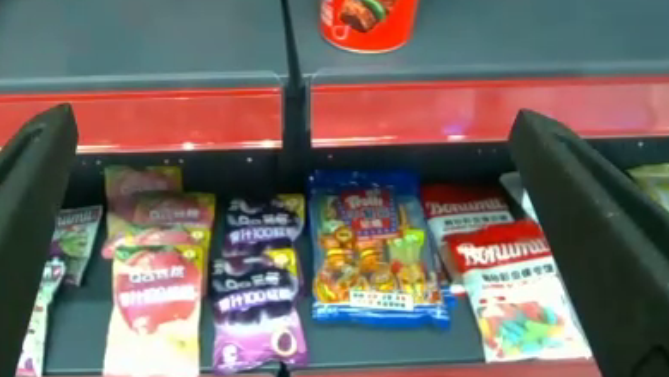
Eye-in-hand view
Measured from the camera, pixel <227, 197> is 31.6 in away.
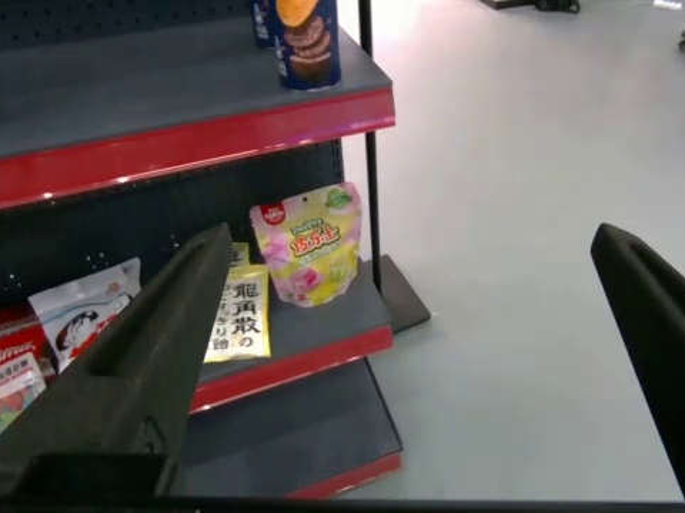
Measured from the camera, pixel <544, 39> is 107.9 in away.
